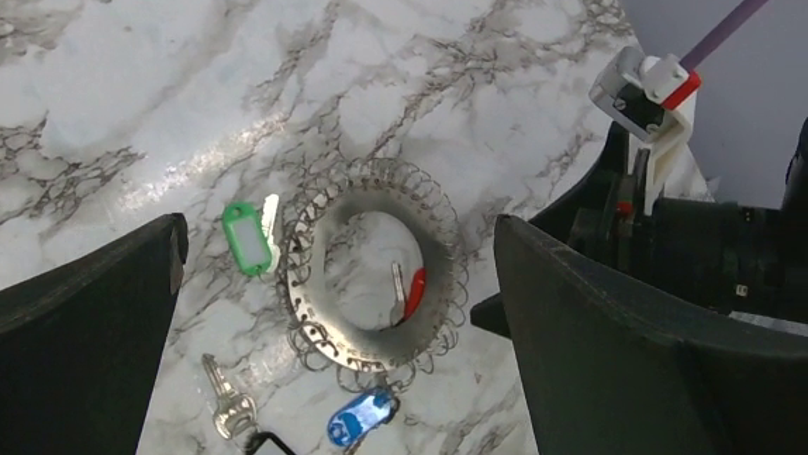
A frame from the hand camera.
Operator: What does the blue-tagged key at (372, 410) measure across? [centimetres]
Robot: About 2.5 centimetres, judging by the image.
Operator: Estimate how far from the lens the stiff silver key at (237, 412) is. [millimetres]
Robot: 336 millimetres.
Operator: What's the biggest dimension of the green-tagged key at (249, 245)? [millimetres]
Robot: Roughly 48 millimetres.
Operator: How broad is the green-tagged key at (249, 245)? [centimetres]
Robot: About 2.2 centimetres.
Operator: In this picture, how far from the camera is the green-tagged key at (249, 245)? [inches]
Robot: That's 14.1 inches.
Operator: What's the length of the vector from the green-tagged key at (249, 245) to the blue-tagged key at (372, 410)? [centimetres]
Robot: It's about 14.3 centimetres.
